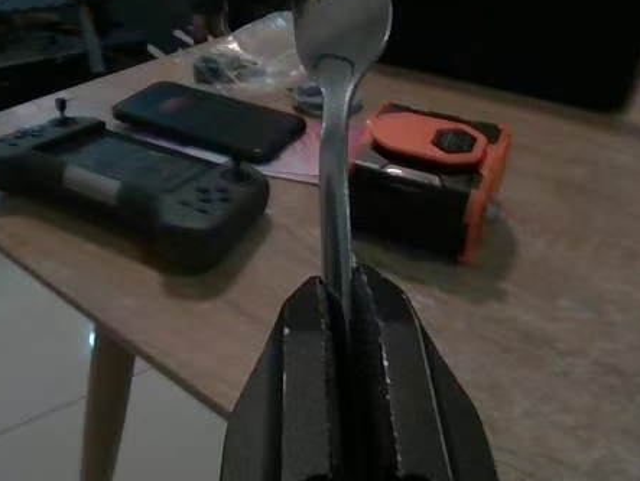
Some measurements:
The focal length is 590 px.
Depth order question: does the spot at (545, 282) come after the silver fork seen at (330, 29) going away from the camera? Yes.
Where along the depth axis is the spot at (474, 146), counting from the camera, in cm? 33 centimetres.
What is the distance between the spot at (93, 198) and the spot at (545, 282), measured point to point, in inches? 11 inches.
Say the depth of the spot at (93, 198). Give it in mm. 348 millimetres.
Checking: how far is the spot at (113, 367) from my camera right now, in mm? 558 millimetres.
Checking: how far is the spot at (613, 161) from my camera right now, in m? 0.46 metres.
